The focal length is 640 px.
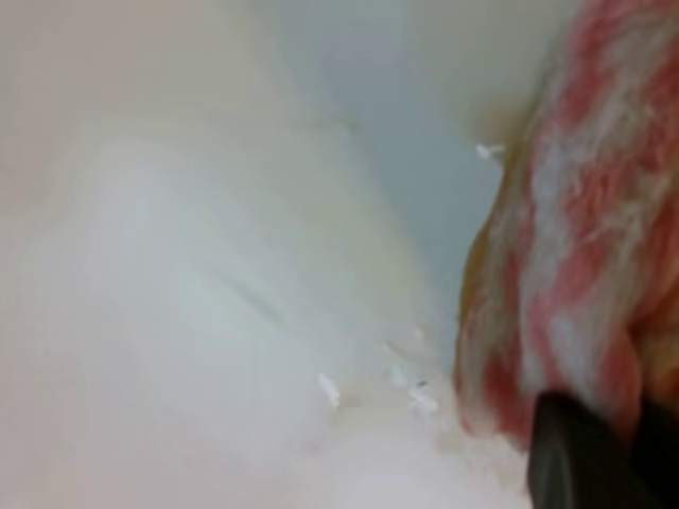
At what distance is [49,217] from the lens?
186mm

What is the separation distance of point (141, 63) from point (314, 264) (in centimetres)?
6.5

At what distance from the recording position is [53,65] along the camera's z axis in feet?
0.555

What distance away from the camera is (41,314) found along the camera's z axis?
0.199 metres

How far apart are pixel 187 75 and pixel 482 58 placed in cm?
6.9

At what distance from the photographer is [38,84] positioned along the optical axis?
6.82 inches

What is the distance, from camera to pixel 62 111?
173mm

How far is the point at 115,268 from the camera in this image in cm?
18.1

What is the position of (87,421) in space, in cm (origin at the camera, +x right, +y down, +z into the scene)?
(-7.6, 4.7, 20.5)

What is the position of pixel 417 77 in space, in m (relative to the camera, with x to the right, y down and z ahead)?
(0.018, -0.039, 0.130)

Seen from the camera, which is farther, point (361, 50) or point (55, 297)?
point (55, 297)

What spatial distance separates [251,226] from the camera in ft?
0.517

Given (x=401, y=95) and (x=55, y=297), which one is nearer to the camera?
(x=401, y=95)

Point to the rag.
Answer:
[577,244]

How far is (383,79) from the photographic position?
133 mm

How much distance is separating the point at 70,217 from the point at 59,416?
6.9 centimetres
